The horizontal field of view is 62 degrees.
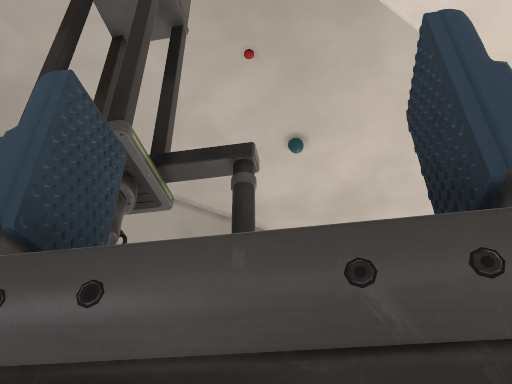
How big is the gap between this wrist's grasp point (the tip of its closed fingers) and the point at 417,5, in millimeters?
572

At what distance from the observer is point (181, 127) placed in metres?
1.824

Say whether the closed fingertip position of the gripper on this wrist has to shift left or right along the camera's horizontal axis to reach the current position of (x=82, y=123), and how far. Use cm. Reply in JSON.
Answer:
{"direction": "left", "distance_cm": 4.8}

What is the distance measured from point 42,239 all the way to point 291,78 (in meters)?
1.587

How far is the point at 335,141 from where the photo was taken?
1910 millimetres

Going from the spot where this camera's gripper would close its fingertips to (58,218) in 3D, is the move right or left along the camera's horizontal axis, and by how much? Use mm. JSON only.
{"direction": "left", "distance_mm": 48}

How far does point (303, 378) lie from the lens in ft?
0.181

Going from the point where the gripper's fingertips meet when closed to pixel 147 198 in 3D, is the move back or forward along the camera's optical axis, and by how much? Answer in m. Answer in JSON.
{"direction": "forward", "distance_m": 0.521}

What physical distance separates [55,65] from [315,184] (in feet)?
5.422

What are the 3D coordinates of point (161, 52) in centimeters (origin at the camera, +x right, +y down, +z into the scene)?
(-33.8, -49.8, 150.8)

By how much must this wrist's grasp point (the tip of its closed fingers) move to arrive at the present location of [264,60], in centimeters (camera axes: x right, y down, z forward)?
(3.3, -45.0, 141.4)

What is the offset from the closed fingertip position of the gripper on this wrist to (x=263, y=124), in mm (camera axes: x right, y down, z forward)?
(34, -260, 1687)

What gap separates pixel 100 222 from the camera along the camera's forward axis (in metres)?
0.125

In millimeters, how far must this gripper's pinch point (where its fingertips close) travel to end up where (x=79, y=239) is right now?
64

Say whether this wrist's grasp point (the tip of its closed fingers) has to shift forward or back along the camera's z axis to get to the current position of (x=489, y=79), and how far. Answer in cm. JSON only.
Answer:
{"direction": "back", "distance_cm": 4.0}

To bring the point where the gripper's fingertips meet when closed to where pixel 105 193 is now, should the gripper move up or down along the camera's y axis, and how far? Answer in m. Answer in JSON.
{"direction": "down", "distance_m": 0.030}

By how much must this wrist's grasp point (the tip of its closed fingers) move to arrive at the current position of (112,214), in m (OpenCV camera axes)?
(-0.044, 0.037, 0.006)

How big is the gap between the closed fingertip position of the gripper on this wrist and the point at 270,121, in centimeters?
169.5

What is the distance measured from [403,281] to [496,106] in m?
0.046

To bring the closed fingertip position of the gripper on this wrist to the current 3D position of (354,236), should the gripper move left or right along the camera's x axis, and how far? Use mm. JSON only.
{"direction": "right", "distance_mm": 17}
